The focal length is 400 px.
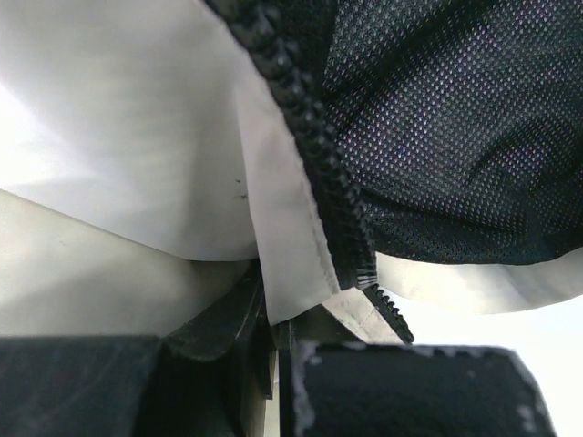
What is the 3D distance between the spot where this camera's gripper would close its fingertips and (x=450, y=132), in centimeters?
8.5

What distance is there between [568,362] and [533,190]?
0.128 m

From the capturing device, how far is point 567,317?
0.226 metres

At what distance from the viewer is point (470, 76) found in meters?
0.149

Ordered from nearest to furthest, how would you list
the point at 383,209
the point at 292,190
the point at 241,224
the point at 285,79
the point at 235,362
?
the point at 235,362 → the point at 285,79 → the point at 292,190 → the point at 241,224 → the point at 383,209

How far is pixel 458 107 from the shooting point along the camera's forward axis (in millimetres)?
152

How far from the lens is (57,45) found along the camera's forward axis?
97mm

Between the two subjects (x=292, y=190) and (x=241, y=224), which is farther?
(x=241, y=224)

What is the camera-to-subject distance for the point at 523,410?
0.100 feet

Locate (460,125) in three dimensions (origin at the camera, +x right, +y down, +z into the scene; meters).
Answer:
(0.066, -0.037, 0.155)

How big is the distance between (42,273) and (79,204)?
0.023 meters

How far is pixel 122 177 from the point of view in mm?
120

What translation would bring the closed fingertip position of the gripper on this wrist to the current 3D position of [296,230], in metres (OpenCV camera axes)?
(0.007, -0.015, -0.037)

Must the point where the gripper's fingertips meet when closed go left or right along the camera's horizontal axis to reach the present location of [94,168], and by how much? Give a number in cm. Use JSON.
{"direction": "left", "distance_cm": 5.4}

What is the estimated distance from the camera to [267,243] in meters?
0.111

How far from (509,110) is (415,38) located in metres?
0.056

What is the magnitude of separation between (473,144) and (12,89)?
15.8cm

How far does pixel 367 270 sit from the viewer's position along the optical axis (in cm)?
12.6

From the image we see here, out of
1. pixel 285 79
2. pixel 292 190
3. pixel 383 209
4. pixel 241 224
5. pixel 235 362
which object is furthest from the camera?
pixel 383 209

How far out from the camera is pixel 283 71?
0.279 ft

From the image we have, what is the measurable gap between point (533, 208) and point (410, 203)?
7.4cm

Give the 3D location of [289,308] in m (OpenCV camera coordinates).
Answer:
(-0.001, 0.022, 0.098)

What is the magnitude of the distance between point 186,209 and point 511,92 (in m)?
0.135

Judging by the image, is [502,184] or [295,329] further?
[502,184]

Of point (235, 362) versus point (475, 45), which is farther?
point (475, 45)

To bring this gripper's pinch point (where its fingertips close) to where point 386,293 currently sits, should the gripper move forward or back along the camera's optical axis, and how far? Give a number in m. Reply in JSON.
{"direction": "forward", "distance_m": 0.025}

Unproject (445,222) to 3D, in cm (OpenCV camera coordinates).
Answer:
(6.8, 0.2, 17.3)
